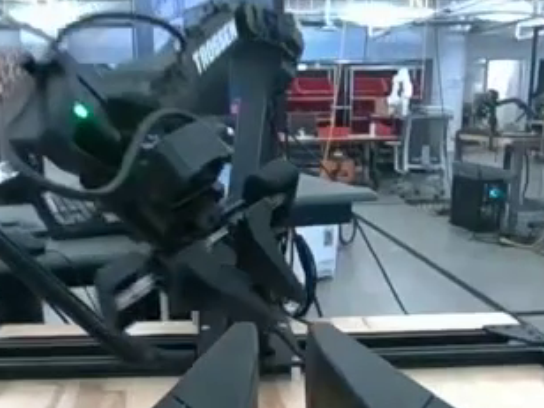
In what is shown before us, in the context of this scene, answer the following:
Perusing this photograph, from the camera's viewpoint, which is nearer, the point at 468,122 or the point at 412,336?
the point at 412,336

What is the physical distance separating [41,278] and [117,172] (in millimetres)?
288

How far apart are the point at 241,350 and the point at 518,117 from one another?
18.141 ft

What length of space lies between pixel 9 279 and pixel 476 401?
736 mm

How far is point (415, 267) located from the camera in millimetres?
3981

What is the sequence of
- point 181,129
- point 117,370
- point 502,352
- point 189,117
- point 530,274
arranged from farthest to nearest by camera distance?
point 530,274 > point 502,352 > point 117,370 > point 189,117 > point 181,129

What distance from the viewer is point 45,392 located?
24.74 inches

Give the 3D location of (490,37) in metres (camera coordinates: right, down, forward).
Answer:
(1.911, -1.454, 5.351)

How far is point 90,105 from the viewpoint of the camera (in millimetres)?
399

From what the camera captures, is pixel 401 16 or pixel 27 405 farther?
pixel 401 16

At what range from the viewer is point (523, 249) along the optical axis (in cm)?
451.5

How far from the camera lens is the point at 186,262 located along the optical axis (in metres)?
0.391

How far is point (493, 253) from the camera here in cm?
443.9

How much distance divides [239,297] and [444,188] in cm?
524.8

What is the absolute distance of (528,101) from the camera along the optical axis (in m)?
5.116

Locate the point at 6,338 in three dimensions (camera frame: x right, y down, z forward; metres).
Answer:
(-0.359, 0.180, 0.736)

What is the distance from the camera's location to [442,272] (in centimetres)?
390.3

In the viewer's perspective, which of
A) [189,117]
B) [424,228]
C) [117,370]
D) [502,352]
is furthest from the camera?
[424,228]

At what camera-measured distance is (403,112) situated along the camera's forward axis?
5.368 meters

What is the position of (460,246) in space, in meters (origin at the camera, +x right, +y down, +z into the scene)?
(1.457, 0.339, 4.591)

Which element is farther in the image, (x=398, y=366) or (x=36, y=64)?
(x=398, y=366)

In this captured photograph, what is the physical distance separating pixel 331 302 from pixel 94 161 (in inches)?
114.84

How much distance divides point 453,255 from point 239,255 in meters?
4.163
